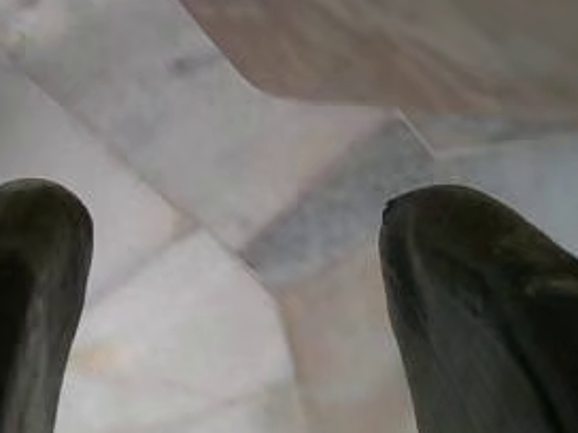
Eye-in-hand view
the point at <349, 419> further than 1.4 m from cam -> No.
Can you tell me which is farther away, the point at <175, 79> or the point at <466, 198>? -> The point at <175, 79>.
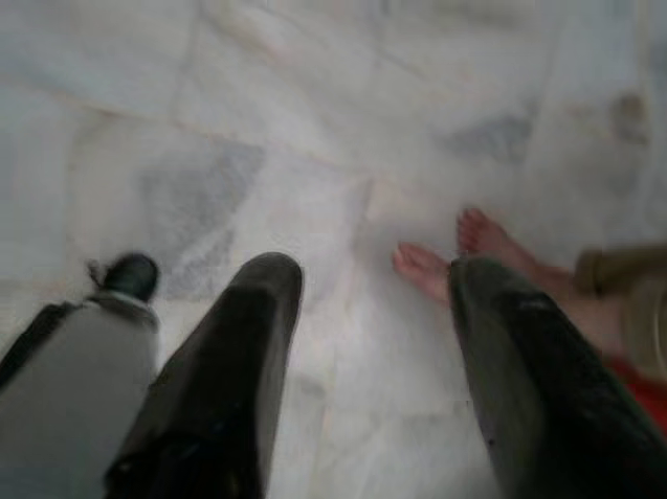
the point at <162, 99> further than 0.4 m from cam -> Yes.
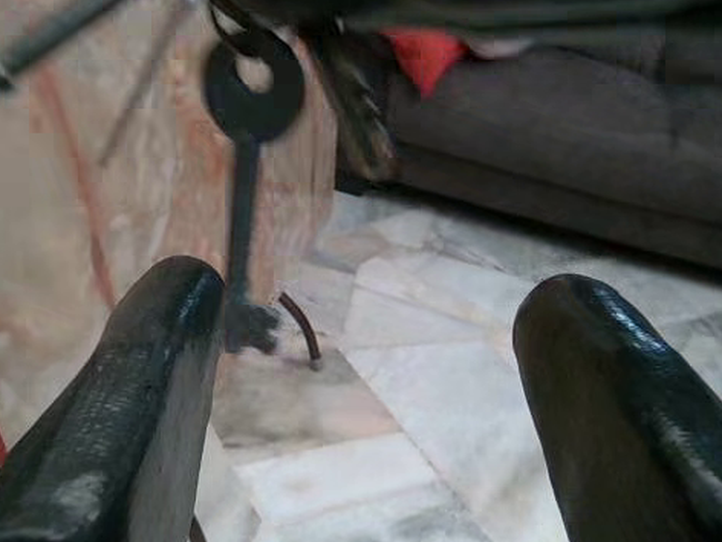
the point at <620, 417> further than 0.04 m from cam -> Yes.
